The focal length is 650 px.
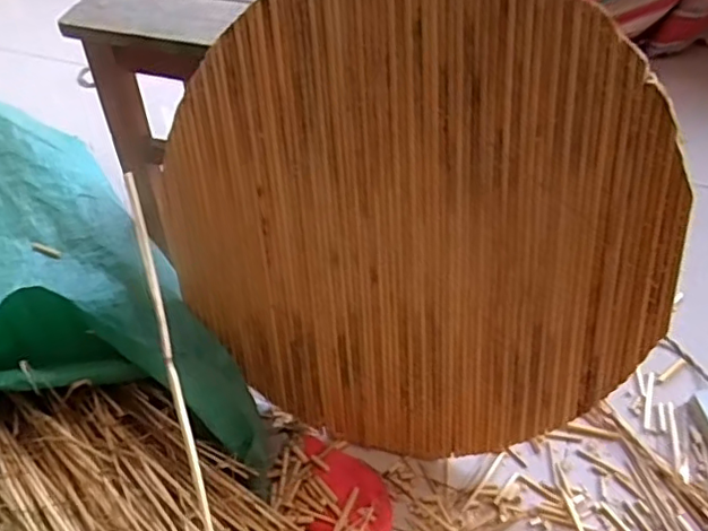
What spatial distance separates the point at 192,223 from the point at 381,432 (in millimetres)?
364

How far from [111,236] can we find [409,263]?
1.392ft

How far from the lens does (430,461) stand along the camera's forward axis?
86.1cm

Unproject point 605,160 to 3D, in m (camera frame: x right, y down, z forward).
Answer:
(0.239, -0.098, 0.643)

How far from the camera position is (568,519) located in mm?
804

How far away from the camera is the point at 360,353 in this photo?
810mm

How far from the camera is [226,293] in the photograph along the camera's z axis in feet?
2.681

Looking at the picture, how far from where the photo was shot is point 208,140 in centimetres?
73.3

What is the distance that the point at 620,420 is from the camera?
2.980ft

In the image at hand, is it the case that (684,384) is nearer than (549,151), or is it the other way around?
(549,151)

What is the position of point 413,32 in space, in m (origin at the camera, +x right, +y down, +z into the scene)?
(0.055, -0.217, 0.641)

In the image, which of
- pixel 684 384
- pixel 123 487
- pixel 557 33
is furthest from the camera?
pixel 684 384

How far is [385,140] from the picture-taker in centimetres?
69.1

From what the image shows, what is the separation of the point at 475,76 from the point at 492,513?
530 millimetres

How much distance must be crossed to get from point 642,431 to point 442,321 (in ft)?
1.209

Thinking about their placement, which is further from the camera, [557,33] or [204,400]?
[204,400]

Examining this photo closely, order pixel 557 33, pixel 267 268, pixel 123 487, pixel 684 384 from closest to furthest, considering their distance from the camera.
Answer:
pixel 557 33, pixel 123 487, pixel 267 268, pixel 684 384

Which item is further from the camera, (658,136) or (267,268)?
(267,268)

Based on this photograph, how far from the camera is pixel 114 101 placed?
823mm

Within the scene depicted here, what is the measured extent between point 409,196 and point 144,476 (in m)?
0.425

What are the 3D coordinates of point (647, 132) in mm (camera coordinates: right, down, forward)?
(269, -120, 623)

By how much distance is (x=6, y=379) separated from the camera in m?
0.733

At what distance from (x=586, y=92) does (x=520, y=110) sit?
59mm
